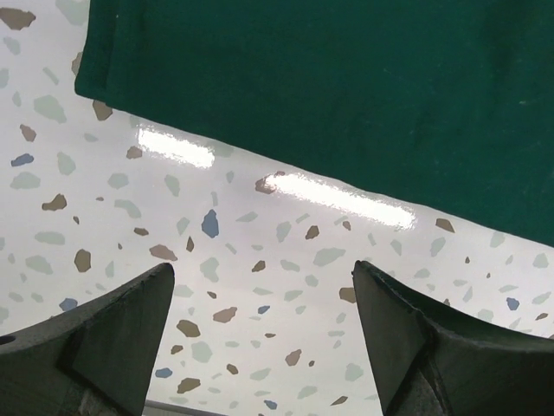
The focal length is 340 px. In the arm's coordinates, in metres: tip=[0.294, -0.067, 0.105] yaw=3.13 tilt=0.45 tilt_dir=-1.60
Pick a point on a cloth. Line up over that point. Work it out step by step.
Cloth: pixel (412, 101)
Where the gripper would land: (267, 194)
Offset right in the image ≈ 0.090 m
Offset up in the image ≈ 0.063 m
Image right, in the arm's axes = (cos(yaw), sin(yaw)) = (cos(3.13), sin(3.13)) = (-1.000, 0.012)
Image up, in the arm's axes = (-sin(yaw), cos(yaw)) = (-0.012, -1.000)
Move = offset right × image right + offset up × image up = 0.090 × (-1.000, 0.012) + 0.063 × (-0.012, -1.000) = (-0.091, -0.062) m
Goal = tip + move = (0.294, -0.067) + (-0.091, -0.062) = (0.203, -0.129) m
Distance to move = √((-0.091)² + (-0.062)²) = 0.110 m
Lined up before the move (within 0.02 m)? 0.110 ≥ 0.02, so no
